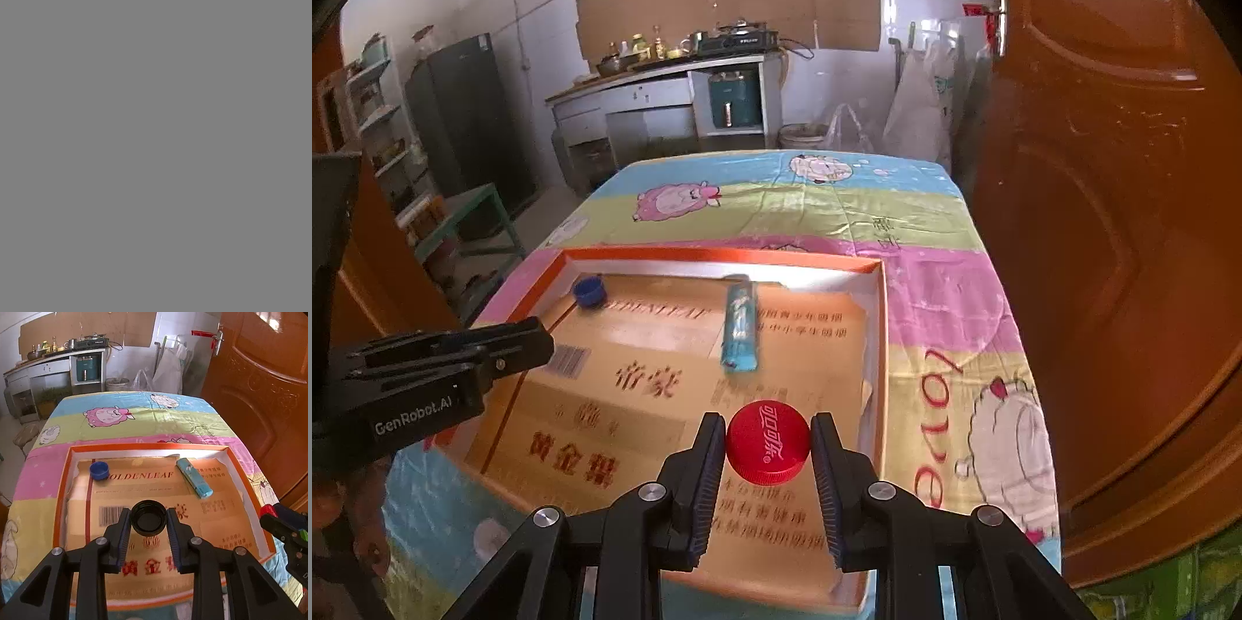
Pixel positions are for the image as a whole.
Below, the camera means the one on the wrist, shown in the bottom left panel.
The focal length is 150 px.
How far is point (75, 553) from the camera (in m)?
0.07
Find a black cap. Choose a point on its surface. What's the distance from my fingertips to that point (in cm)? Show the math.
Where the fingertips would meet: at (149, 512), depth ≈ 13.1 cm
Black cap: at (148, 518), depth ≈ 11.6 cm
Forward = object depth − fingertip depth = 11.6 − 13.1 = -1.5 cm
Right of the fingertips ≈ 0.0 cm
Down from the fingertips ≈ 0.1 cm
Straight-line distance = √(forward² + right² + down²) = √((-1.5)² + 0.0² + 0.1²) = 1.5 cm
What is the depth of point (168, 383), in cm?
117.0
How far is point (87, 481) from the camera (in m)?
0.22
